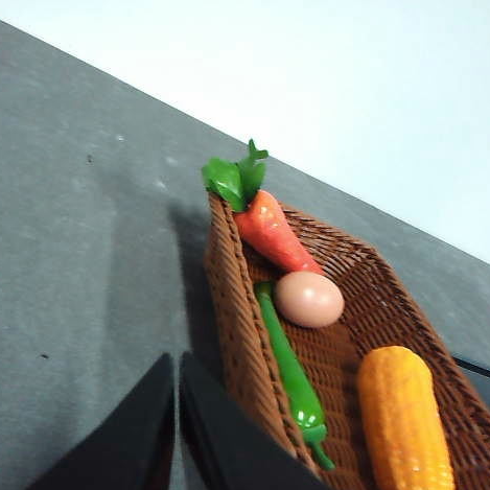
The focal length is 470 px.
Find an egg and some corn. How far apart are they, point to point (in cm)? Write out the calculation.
Egg: pixel (307, 298), depth ≈ 36.9 cm
Corn: pixel (406, 444), depth ≈ 27.1 cm
Offset in the image plane ≈ 7.9 cm
Depth offset = 36.9 - 27.1 = 9.8 cm
Distance = √(offset in the image plane² + depth offset²) = √(7.9² + 9.8²) = 12.6 cm
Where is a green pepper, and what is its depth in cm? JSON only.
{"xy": [305, 402], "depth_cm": 26.2}
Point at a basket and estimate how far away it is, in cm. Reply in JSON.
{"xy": [381, 316], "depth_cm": 41.7}
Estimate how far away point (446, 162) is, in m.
0.811
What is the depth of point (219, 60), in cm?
69.6
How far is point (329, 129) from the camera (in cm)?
76.7
